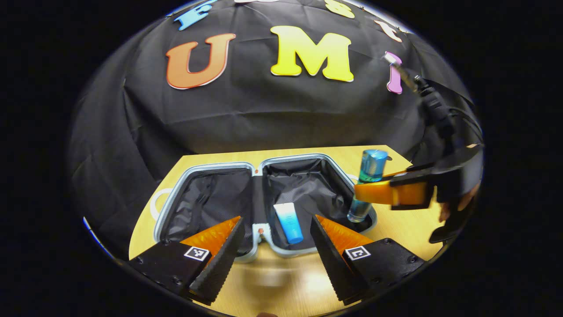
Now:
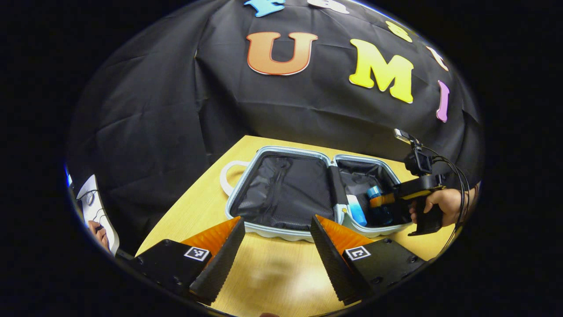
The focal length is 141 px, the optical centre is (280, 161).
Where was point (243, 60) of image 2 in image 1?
[163, 80]
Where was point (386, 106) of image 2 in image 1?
[321, 91]
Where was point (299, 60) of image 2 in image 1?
[216, 65]
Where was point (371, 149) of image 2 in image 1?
[316, 141]
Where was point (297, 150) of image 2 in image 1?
[222, 164]
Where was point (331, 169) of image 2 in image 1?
[254, 181]
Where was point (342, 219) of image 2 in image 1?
[258, 242]
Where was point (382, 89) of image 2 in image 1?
[312, 73]
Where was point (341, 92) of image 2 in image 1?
[265, 88]
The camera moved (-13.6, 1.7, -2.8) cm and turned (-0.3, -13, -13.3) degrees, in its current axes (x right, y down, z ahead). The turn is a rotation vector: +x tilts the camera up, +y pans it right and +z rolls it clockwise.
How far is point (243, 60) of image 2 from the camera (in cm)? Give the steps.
In image 1: (163, 80)
Lens distortion: too large to triangulate
Depth by eye ≈ 47.0 cm
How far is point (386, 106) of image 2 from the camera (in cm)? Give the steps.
In image 1: (321, 91)
Lens distortion: too large to triangulate
Depth by eye ≈ 44.6 cm
